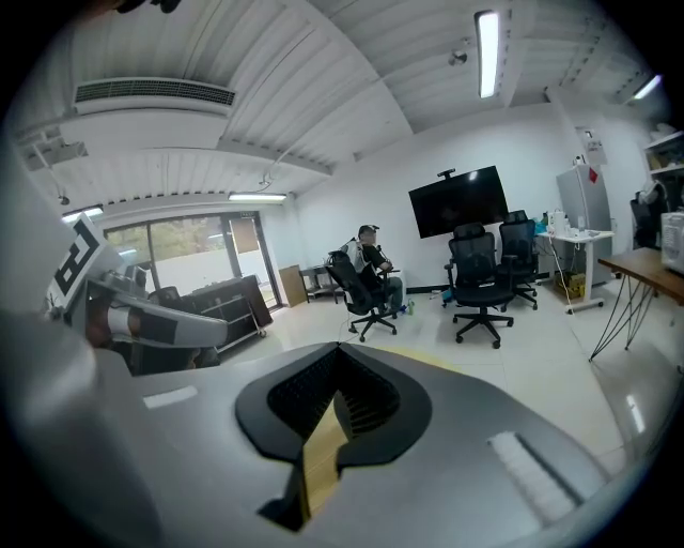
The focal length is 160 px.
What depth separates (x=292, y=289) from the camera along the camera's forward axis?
4.05 metres

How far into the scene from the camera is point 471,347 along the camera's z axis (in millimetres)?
1126

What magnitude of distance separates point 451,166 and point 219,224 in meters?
4.74

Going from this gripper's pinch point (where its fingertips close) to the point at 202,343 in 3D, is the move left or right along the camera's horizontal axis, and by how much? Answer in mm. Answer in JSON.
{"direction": "left", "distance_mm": 114}

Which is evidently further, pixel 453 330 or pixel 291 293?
pixel 291 293

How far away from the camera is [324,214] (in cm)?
360.9

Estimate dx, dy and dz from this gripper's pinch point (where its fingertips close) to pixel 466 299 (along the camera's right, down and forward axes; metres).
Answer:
(1.062, 0.188, 1.036)

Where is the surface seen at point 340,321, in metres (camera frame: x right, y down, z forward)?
(-0.004, 0.821, 2.514)

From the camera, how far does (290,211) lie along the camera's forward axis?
4.09m

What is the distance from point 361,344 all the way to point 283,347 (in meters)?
1.11

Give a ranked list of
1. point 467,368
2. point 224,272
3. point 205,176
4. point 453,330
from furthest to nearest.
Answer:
point 224,272 > point 205,176 > point 453,330 > point 467,368

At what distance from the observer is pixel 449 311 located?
1.81 meters

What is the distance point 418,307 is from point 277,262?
330.7 centimetres

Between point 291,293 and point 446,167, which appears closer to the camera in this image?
point 446,167

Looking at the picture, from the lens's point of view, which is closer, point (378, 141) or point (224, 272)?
point (378, 141)

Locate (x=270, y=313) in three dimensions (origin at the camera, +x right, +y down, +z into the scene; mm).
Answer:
(-1758, 1077, 3816)

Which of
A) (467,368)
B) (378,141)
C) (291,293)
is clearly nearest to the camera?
(467,368)

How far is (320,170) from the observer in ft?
9.78

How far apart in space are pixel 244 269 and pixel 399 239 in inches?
137.62

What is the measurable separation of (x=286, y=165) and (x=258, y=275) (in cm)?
264.8

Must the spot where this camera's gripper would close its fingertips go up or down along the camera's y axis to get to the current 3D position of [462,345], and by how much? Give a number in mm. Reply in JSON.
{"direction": "down", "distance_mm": 638}

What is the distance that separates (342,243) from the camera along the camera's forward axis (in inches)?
137.07

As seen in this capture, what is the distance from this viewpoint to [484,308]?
1.20 metres

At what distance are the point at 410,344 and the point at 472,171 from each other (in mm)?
2173

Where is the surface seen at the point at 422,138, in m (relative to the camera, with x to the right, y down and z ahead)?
(1.351, -2.169, 2.049)

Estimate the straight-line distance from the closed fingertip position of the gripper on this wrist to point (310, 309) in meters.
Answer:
3.46

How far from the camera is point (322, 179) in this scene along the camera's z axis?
344.4cm
